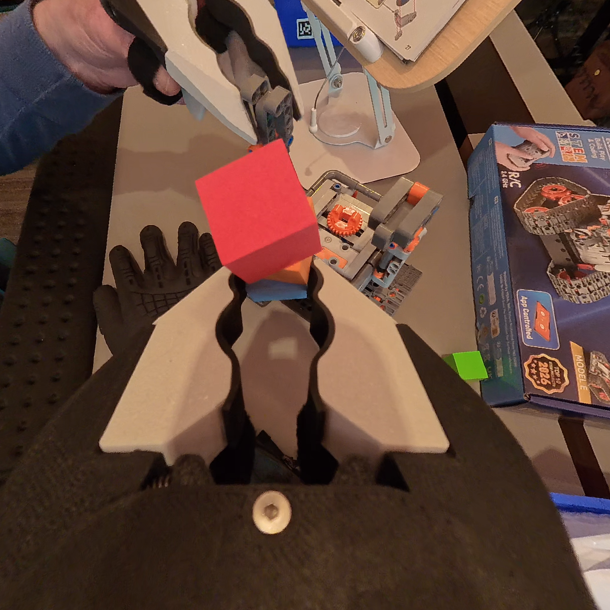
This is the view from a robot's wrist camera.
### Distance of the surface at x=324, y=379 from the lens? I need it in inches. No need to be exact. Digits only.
3

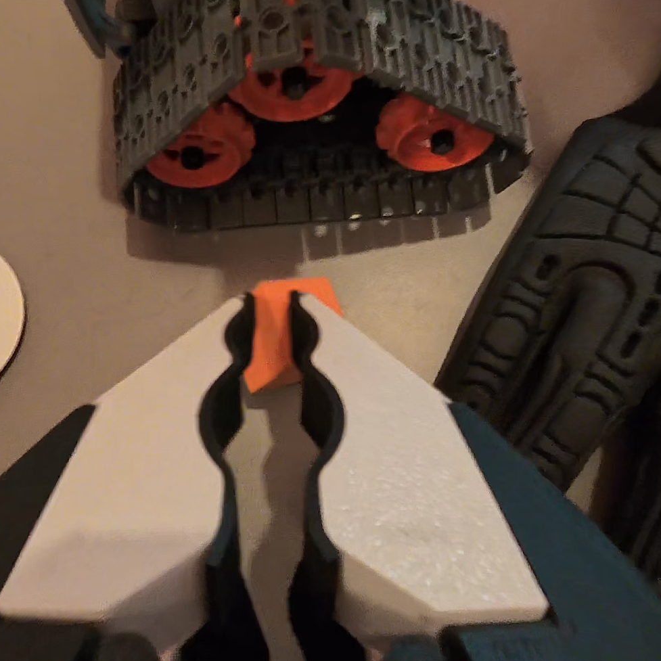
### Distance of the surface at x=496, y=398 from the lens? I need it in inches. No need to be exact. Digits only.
6

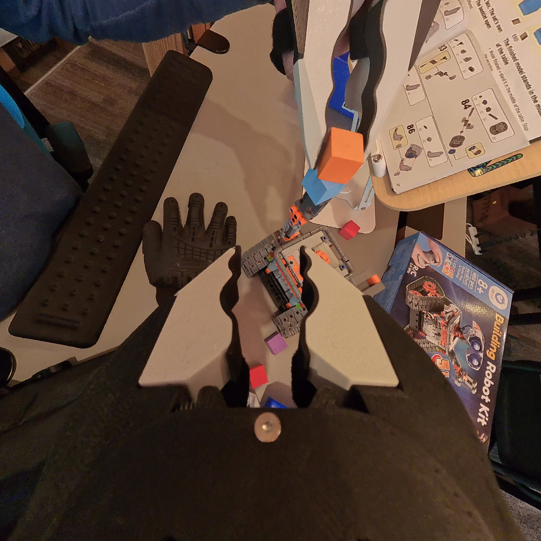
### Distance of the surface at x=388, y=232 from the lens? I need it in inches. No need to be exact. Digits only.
20

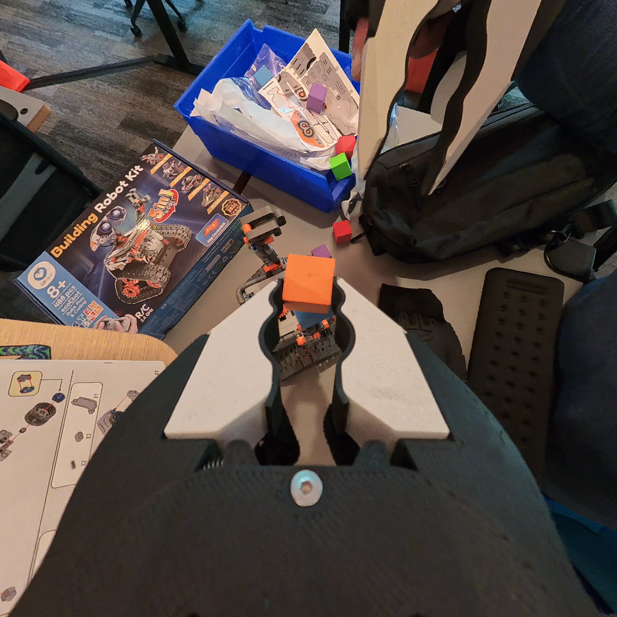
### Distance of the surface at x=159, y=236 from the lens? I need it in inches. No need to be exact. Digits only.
16

